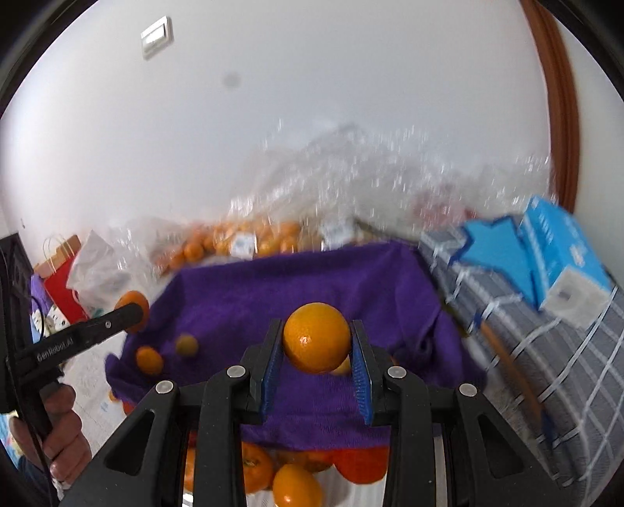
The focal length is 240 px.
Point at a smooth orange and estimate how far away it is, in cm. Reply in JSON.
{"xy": [316, 337], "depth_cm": 10.1}
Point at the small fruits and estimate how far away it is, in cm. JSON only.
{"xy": [149, 359], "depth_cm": 19.8}
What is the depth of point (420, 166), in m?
0.34
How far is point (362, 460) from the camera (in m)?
0.12
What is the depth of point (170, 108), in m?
0.35
